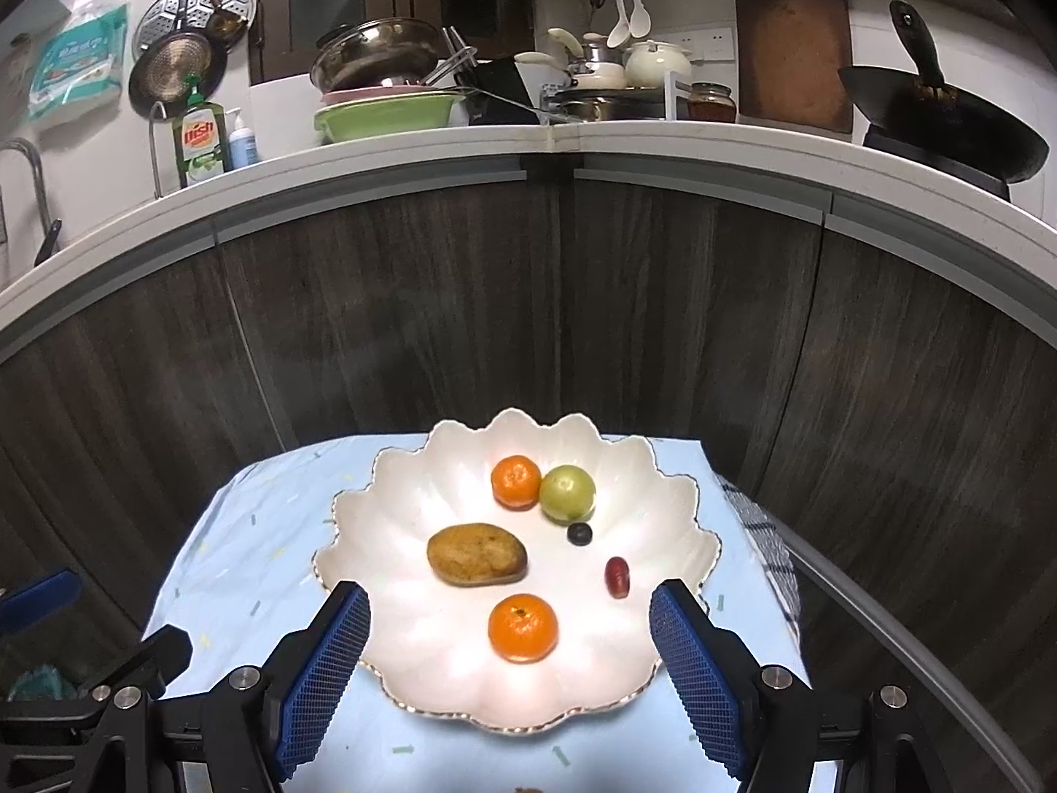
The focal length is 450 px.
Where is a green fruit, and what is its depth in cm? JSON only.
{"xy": [568, 490], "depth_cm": 36.6}
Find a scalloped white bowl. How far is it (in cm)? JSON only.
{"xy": [427, 648], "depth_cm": 30.1}
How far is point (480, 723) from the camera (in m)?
0.210
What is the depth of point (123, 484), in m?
0.435
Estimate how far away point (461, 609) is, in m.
0.328
